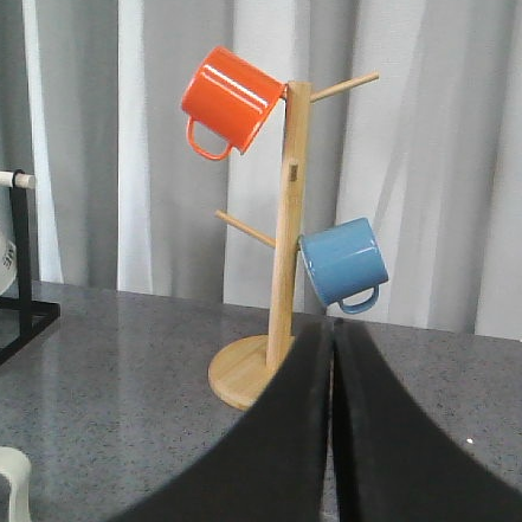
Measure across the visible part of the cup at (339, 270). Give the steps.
Real span ≈ 6.8 cm
Edges: (311, 280), (381, 257)
Span in the image = √((381 − 311)² + (280 − 257)²) = 74 px
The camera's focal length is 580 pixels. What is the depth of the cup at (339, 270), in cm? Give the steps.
Depth = focal length × real span / span in the image = 580 × 6.8 / 74 = 53.3 cm
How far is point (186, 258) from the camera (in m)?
0.75
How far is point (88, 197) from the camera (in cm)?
73.7
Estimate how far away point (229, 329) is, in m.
0.67
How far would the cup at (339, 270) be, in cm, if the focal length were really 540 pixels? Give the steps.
Depth = focal length × real span / span in the image = 540 × 6.8 / 74 = 49.6 cm
